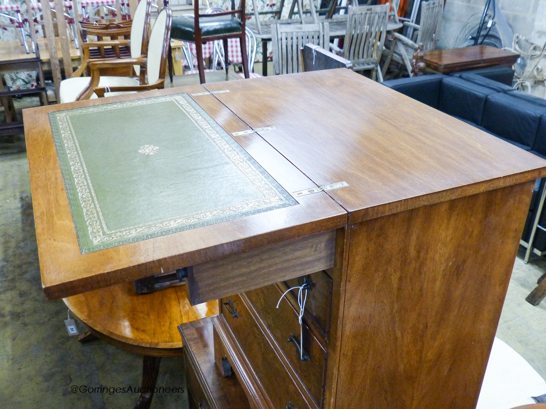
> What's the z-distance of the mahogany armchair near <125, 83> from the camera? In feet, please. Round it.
That's 16 feet.
